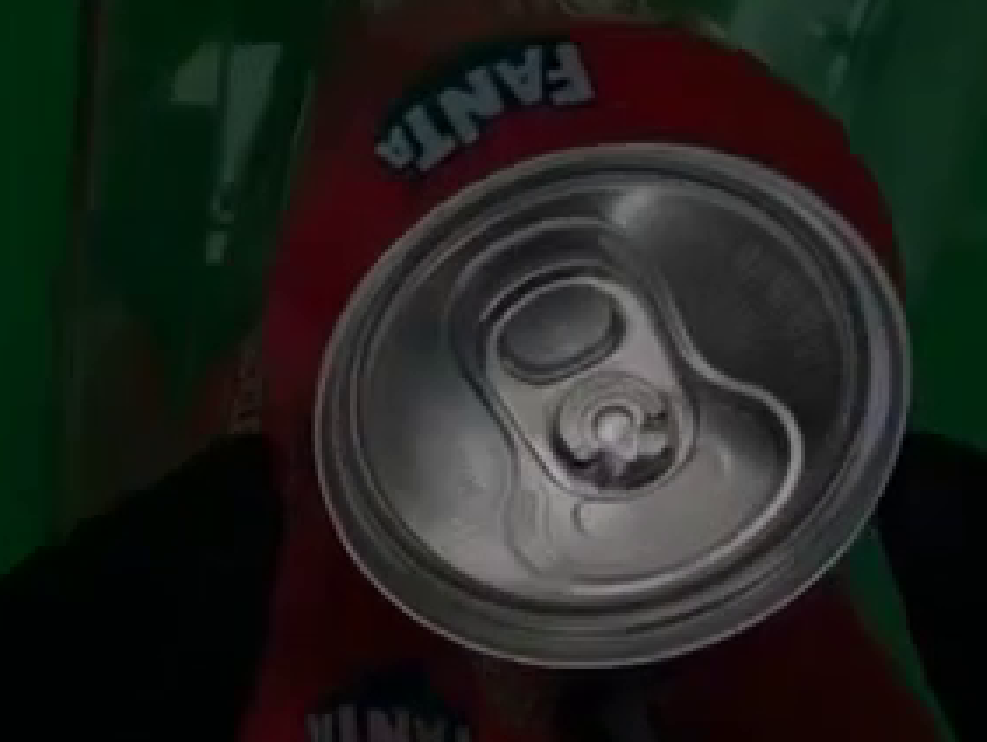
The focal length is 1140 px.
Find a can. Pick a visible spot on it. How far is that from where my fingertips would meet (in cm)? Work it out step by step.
Where the fingertips would meet: pixel (571, 488), depth ≈ 11.0 cm
Can: pixel (586, 344), depth ≈ 9.6 cm
Forward = object depth - fingertip depth = 9.6 - 11.0 = -1.4 cm
Right of the fingertips ≈ 0.0 cm
Down from the fingertips ≈ -1.5 cm
Distance = sqrt(forward^2 + right^2 + down^2) = sqrt((-1.4)^2 + 0.0^2 + (-1.5)^2) = 2.1 cm
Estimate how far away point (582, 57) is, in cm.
9.7
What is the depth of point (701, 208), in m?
0.091
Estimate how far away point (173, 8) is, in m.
0.212
